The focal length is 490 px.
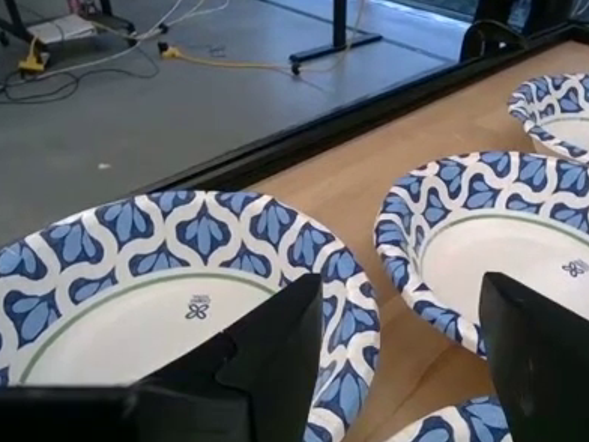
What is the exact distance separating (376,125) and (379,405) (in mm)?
269

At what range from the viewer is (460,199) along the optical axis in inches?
12.31

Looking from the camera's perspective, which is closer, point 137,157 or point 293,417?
point 293,417

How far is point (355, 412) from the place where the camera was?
18.0cm

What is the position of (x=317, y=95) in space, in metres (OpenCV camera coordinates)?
(0.123, -0.635, 2.455)

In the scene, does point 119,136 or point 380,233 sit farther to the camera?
point 119,136

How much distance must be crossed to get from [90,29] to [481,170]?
3.027 m

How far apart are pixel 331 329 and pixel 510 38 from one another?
505 millimetres

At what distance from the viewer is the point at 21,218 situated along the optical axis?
69.57 inches

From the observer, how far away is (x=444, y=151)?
38.5cm

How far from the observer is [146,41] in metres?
3.035

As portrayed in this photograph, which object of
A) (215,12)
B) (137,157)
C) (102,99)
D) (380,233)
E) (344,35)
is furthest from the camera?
(215,12)

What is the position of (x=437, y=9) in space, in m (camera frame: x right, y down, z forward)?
(1.016, -1.500, 3.312)

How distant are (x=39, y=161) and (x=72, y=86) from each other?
2.291 ft

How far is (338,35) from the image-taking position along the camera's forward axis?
292.7 cm

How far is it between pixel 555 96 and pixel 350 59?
8.325ft

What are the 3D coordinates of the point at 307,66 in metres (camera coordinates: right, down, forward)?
(0.077, -0.863, 2.723)

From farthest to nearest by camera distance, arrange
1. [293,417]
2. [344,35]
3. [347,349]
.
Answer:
1. [344,35]
2. [347,349]
3. [293,417]

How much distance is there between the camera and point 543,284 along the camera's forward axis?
0.268 meters

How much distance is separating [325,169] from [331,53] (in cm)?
268.4

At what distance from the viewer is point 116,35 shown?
310.6 cm

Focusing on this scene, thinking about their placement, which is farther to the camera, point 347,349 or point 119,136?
point 119,136

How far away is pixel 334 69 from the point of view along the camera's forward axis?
2.701m
